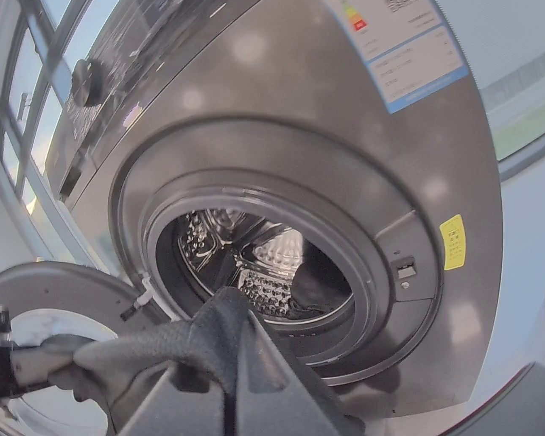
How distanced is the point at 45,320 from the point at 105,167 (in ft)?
0.976

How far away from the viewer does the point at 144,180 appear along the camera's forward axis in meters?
0.233

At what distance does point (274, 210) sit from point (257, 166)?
0.138ft

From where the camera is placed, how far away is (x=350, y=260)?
207mm

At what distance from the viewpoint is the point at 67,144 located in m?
0.221

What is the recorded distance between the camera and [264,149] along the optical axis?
178 mm

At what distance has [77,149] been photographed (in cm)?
21.1

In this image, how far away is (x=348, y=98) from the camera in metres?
0.137

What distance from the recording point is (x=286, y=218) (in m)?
0.201

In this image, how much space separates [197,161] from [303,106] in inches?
4.50

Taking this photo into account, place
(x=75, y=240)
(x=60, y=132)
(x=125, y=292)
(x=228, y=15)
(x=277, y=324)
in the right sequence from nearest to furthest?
(x=228, y=15)
(x=60, y=132)
(x=125, y=292)
(x=277, y=324)
(x=75, y=240)

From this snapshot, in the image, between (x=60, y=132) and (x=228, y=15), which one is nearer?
(x=228, y=15)

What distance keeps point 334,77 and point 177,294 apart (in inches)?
15.06

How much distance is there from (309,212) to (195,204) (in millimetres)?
114

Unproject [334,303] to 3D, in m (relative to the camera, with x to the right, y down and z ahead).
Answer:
(0.116, 0.154, 0.395)

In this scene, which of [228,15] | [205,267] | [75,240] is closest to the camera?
[228,15]

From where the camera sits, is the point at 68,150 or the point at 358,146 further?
the point at 68,150

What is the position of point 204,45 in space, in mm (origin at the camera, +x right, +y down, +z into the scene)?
(-47, -133, 132)

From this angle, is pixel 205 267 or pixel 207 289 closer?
pixel 207 289

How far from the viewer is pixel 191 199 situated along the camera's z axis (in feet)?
0.717

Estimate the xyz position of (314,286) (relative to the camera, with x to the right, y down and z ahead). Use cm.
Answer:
(8.6, 13.7, 44.0)

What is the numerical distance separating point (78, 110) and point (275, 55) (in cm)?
25.7

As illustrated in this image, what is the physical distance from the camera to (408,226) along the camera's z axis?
0.582 feet
